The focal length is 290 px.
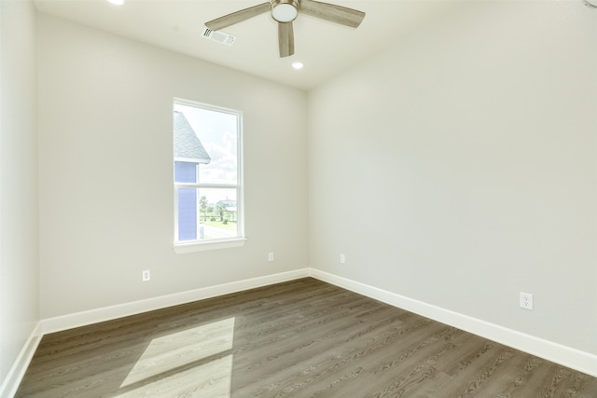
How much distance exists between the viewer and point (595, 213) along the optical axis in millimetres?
1963

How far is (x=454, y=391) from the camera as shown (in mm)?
1832

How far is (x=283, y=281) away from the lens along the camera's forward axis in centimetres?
426

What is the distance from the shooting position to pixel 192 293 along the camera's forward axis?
3.47 metres

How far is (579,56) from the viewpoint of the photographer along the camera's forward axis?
201 cm

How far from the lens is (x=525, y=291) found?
7.50ft

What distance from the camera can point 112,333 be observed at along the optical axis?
2658 mm

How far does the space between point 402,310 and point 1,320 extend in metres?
3.25

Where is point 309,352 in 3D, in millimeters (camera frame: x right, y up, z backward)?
(87, -1246, -2314)

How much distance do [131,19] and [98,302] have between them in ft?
9.29

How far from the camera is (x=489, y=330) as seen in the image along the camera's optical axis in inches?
97.7

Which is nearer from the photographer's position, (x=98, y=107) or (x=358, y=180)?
(x=98, y=107)

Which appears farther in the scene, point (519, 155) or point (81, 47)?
point (81, 47)

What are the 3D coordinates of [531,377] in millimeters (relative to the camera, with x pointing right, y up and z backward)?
(1597, -1222, -1962)

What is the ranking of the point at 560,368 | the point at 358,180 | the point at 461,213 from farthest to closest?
the point at 358,180, the point at 461,213, the point at 560,368

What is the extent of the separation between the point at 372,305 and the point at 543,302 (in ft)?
5.16

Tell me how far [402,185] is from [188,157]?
2565 millimetres

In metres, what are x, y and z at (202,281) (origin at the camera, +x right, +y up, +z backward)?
(-1.19, -1.02, -3.56)

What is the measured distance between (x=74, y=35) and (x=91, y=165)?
49.8 inches

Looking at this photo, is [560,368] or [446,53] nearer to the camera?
[560,368]

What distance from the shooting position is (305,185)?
4.56 metres

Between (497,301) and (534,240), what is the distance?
0.61 m

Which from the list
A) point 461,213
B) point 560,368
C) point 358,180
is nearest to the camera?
point 560,368
